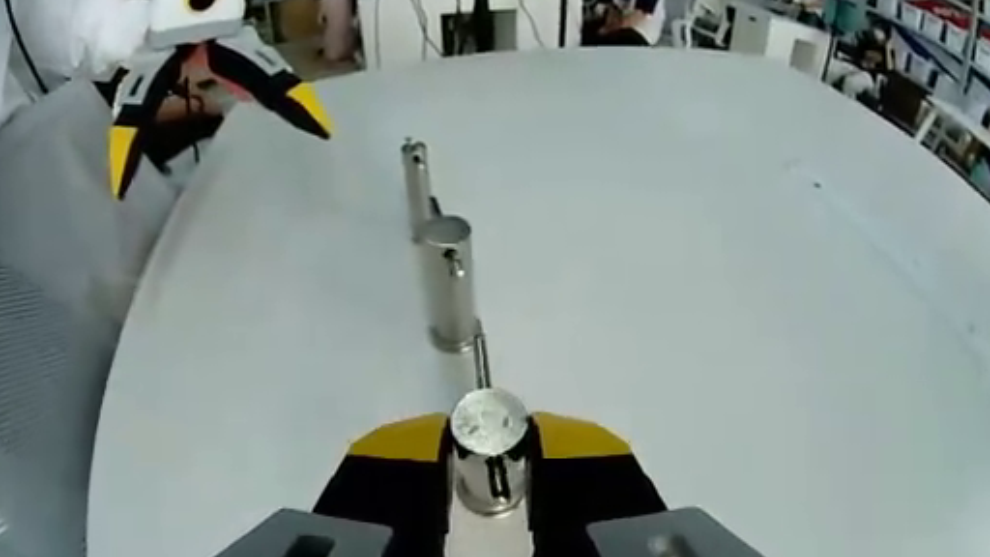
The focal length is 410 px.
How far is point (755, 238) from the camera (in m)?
0.236
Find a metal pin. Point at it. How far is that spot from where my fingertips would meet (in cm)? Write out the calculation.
Where the fingertips would meet: pixel (480, 421), depth ≈ 12.5 cm
Metal pin: pixel (445, 234), depth ≈ 15.3 cm
Ahead = object depth - fingertip depth = 15.3 - 12.5 = 2.8 cm
Right of the fingertips ≈ -1.2 cm
Down from the fingertips ≈ -6.1 cm
Total distance = √(ahead² + right² + down²) = √(2.8² + (-1.2)² + (-6.1)²) = 6.8 cm
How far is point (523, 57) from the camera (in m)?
0.600
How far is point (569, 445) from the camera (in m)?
0.088
